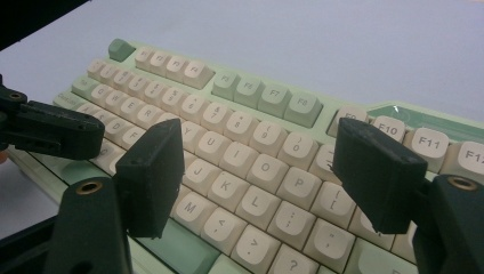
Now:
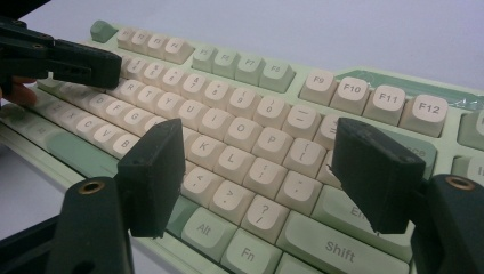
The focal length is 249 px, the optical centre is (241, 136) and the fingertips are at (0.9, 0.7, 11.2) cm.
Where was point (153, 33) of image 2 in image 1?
[172, 55]
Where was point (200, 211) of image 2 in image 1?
[221, 262]
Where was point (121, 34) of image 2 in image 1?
[139, 55]
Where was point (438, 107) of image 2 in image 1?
out of view
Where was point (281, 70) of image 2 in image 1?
[308, 103]
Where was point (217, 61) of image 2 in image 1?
[239, 89]
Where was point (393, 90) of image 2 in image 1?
[435, 134]
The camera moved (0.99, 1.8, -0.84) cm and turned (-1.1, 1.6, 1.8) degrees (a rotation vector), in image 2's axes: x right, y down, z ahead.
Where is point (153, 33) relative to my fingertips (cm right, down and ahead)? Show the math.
In image 1: (172, 55)
Lens distortion: small
Without the rotation = (172, 55) rotated by (1.1, -1.6, -1.8) degrees = (161, 51)
Shift in y = 51 - 33 = 18 px
Pixels from centre = 51 - 136 = -85 px
Depth = (focal length * move down - pixels from centre * move ahead) / shift = (249 * 1.8 - (-85) * (-0.84)) / 18 = (448.2 - 71.4) / 18 = 376.8 / 18 = 20.9 cm
Right of the camera = (x - centre x) * depth / focal length = (153 - 241) * 20.9 / 249 = -7.4 cm
Down from the camera = (y - centre y) * depth / focal length = (33 - 136) * 20.9 / 249 = -8.6 cm
From the fingertips = (right, down, depth) - fingertips = (-7.4, -8.6, 20.9) - (0.9, 0.7, 11.2) = (-8.3, -9.3, 9.7) cm
Between the fingers? no
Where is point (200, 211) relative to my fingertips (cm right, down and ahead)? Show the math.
In image 1: (221, 262)
Lens distortion: small
Without the rotation = (221, 262) rotated by (1.1, -1.6, -1.8) degrees = (218, 257)
Shift in y = 257 - 211 = 46 px
Pixels from centre = 257 - 136 = 121 px
Depth = (focal length * move down - pixels from centre * move ahead) / shift = (249 * 1.8 - 121 * (-0.84)) / 46 = (448.2 - (-101.64)) / 46 = 549.84 / 46 = 12.0 cm
Right of the camera = (x - centre x) * depth / focal length = (200 - 241) * 12.0 / 249 = -2.0 cm
Down from the camera = (y - centre y) * depth / focal length = (211 - 136) * 12.0 / 249 = 3.6 cm
From the fingertips = (right, down, depth) - fingertips = (-2.0, 3.6, 12.0) - (0.9, 0.7, 11.2) = (-2.9, 2.9, 0.8) cm
Between the fingers? no
